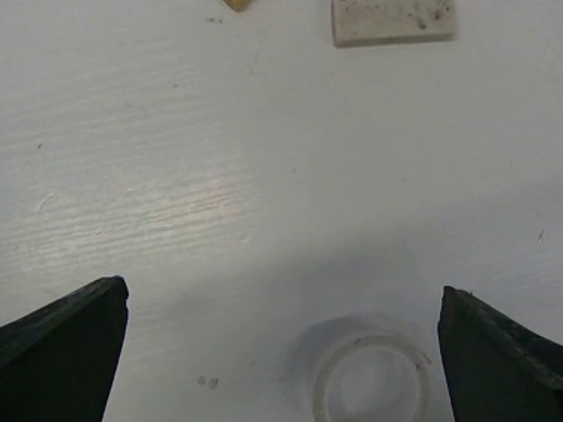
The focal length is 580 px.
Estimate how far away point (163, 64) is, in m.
0.26
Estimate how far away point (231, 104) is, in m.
0.26
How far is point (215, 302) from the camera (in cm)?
25.4
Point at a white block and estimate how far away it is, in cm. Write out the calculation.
Pixel: (409, 15)
Edges: (333, 21), (455, 12)
Apparent size = √((455 − 333)² + (21 − 12)²) = 122 px
True size ≈ 5.5 cm
Distance = focal length × true size / apparent size = 580 × 5.5 / 122 = 26.1 cm
